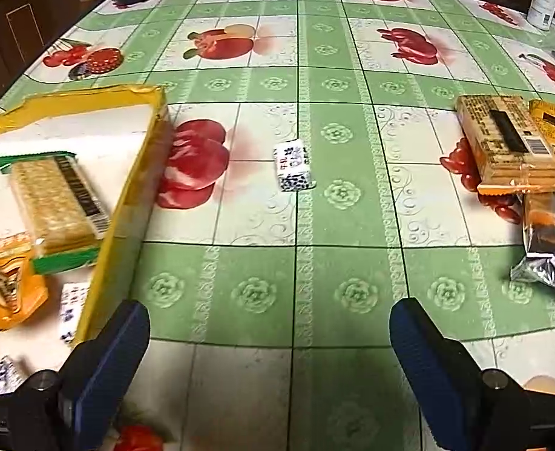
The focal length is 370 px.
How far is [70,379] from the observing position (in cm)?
7.1

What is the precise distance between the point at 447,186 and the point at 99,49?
1.304 ft

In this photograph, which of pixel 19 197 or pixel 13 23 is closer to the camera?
pixel 19 197

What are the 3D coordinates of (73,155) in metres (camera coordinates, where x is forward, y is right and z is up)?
(0.237, -0.147, 0.049)

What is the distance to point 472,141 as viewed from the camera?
9.28 inches

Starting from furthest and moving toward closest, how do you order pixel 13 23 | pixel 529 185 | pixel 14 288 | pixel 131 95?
pixel 13 23 > pixel 131 95 > pixel 529 185 > pixel 14 288

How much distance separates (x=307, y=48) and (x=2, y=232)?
320mm

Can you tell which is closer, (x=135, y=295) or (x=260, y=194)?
(x=135, y=295)

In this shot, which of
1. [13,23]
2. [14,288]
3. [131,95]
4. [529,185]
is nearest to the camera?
[14,288]

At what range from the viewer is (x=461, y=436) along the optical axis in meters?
0.06

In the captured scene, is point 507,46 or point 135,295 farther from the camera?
point 507,46

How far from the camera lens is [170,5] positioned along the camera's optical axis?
0.44 m

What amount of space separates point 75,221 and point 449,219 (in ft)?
0.72

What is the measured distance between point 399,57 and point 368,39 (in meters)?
0.05

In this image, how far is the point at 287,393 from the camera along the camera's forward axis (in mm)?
158

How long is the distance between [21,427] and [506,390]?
4.08 inches

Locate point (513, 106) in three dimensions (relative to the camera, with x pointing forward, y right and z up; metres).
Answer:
(0.243, 0.189, 0.091)

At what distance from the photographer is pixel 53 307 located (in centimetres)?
17.9

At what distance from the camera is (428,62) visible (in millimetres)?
335

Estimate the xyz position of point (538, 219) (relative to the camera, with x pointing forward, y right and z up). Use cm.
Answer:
(18.5, 15.7, 0.1)

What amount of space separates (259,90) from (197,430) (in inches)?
10.09

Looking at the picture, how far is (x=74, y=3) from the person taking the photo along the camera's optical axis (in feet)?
3.37

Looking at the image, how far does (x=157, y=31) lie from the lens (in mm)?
385
